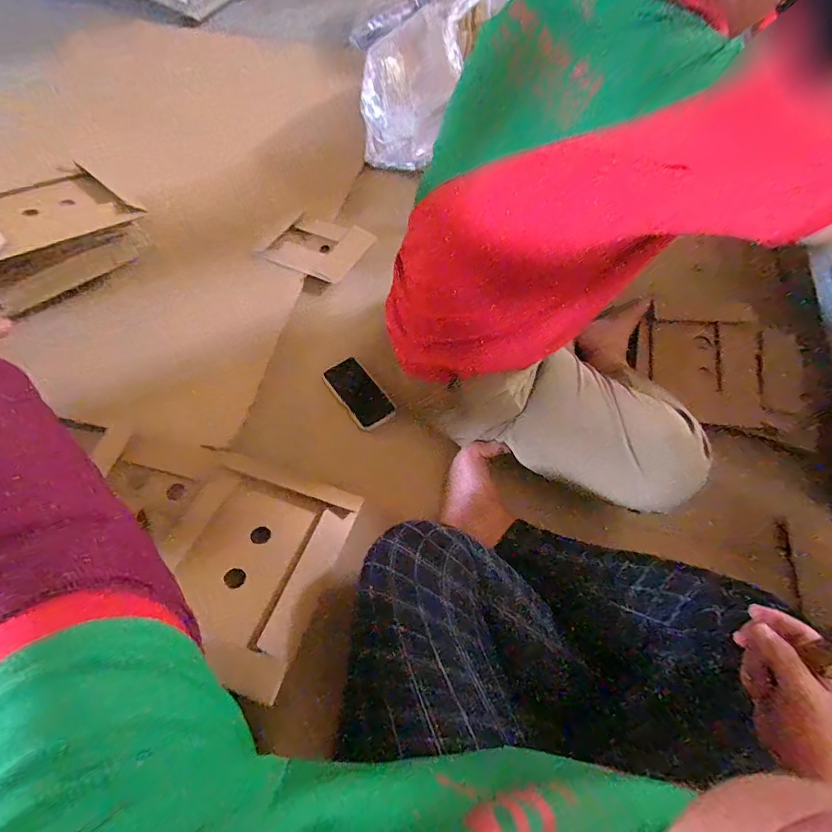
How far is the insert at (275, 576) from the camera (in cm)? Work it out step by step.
Opposite edges: (321, 483), (228, 689)
Real span ≈ 32.8 cm
Span in pixels = √((321 - 228)² + (689 - 483)²) = 226 px
Focal length ≈ 440 px
Depth = focal length × real span / span in pixels = 440 × 32.8 / 226 = 63.9 cm
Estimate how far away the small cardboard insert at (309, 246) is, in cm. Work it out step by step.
Opposite edges: (258, 251), (375, 237)
Real span ≈ 28.5 cm
Span in pixels = √((375 - 258)² + (251 - 237)²) = 118 px
Depth = focal length × real span / span in pixels = 440 × 28.5 / 118 = 106.3 cm
